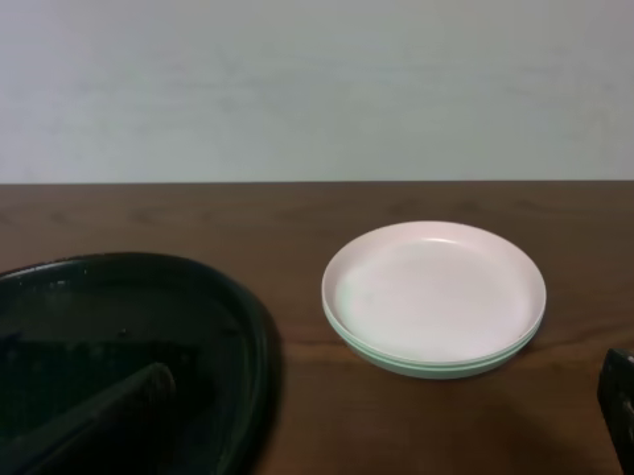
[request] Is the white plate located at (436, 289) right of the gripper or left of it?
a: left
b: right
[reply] b: right
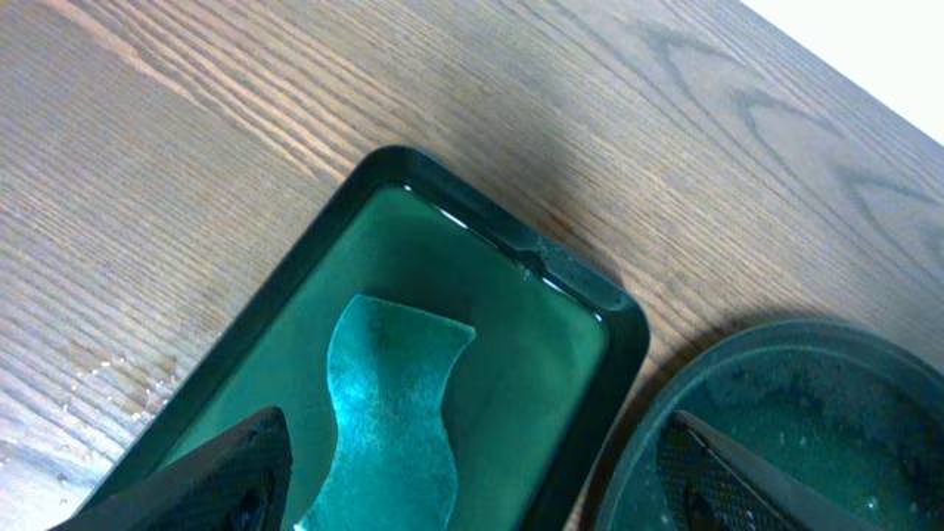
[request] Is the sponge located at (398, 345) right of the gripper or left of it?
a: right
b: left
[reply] b: left
